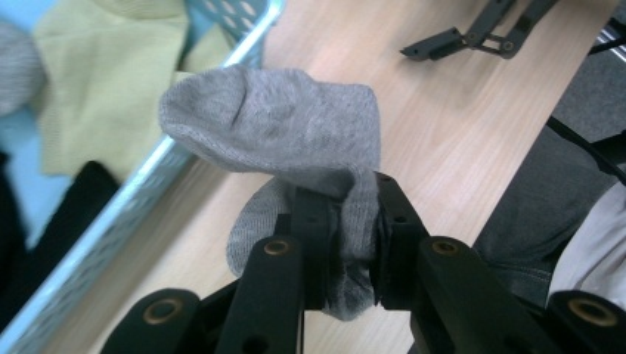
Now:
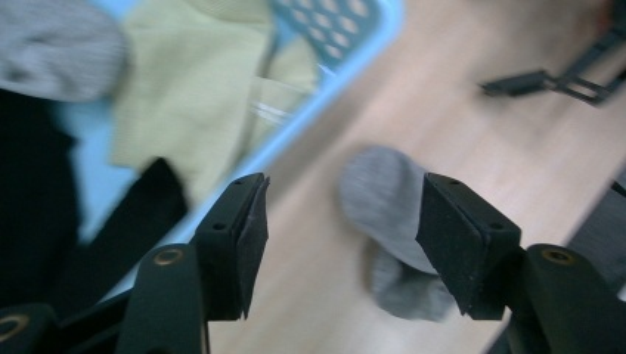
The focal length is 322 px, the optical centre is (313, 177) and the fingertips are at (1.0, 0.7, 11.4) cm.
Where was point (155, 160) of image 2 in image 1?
[87, 164]
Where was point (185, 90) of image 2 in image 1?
[106, 93]
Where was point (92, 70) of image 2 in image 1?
[4, 83]
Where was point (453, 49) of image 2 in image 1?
[375, 19]
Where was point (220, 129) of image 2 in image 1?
[147, 126]
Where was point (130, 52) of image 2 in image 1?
[42, 61]
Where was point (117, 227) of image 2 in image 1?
[58, 234]
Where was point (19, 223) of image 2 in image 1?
out of view
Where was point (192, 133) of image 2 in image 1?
[121, 134]
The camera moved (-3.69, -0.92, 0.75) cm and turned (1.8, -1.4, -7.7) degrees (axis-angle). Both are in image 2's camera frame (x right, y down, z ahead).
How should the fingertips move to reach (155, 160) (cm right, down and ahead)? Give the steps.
In image 1: (87, 164)
Lens distortion: small
With the camera's turn undone = (87, 164) rotated by (-1.8, 1.4, 7.7) degrees = (102, 145)
Shift in x = 102 - 155 = -53 px
Pixels from centre = 102 - 313 = -211 px
Depth = (focal length * move right - pixels from centre * move ahead) / shift = (322 * (-3.69) - (-211) * 0.75) / (-53) = (-1188.18 - (-158.25)) / (-53) = -1029.93 / (-53) = 19.4 cm
Right of the camera = (x - centre x) * depth / focal length = (155 - 313) * 19.4 / 322 = -9.5 cm
Down from the camera = (y - centre y) * depth / focal length = (160 - 177) * 19.4 / 322 = -1.0 cm
Offset = (right, down, depth) - fingertips = (-9.5, -1.0, 19.4) - (1.0, 0.7, 11.4) = (-10.5, -1.7, 8.0) cm
Would the fingertips close on that exact spot? no
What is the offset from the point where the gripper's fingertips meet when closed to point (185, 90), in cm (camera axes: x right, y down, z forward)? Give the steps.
In image 1: (106, 93)
Lens distortion: small
With the camera's turn undone = (106, 93) rotated by (-1.8, 1.4, 7.7) degrees = (131, 79)
Shift in x = 131 - 185 = -54 px
Pixels from centre = 131 - 313 = -182 px
Depth = (focal length * move right - pixels from centre * move ahead) / shift = (322 * (-3.69) - (-182) * 0.75) / (-54) = (-1188.18 - (-136.5)) / (-54) = -1051.68 / (-54) = 19.5 cm
Right of the camera = (x - centre x) * depth / focal length = (185 - 313) * 19.5 / 322 = -7.8 cm
Down from the camera = (y - centre y) * depth / focal length = (90 - 177) * 19.5 / 322 = -5.3 cm
Offset = (right, down, depth) - fingertips = (-7.8, -5.3, 19.5) - (1.0, 0.7, 11.4) = (-8.8, -6.0, 8.1) cm
Would the fingertips close on that exact spot? no
